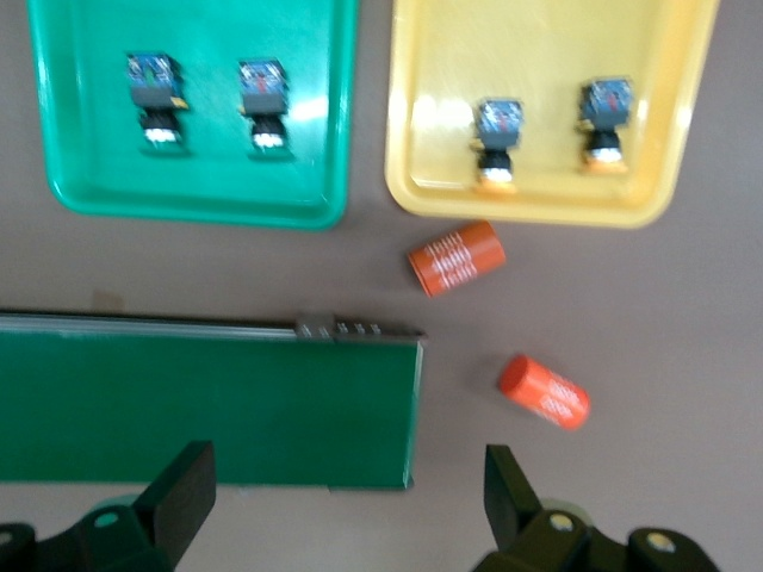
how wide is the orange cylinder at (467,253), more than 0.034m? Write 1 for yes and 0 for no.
1
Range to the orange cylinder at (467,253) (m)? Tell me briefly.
The camera is 0.423m from the orange cylinder at (467,253).
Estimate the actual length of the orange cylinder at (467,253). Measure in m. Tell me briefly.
Around 0.082m long.
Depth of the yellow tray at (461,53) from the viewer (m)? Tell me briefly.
It's 0.404m away.
